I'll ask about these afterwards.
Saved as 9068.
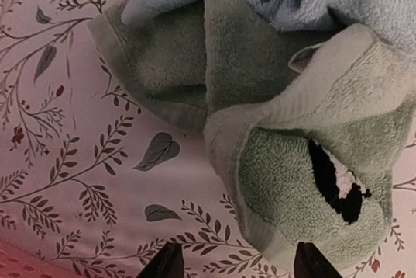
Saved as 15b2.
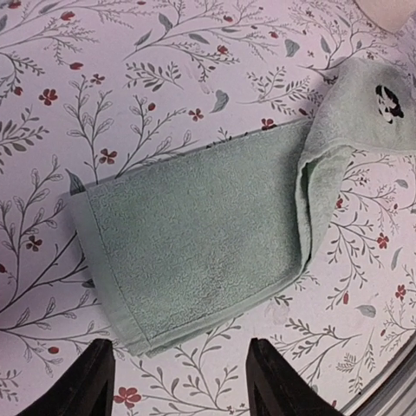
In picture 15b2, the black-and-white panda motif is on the right.
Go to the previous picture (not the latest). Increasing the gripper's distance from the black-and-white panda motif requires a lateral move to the left.
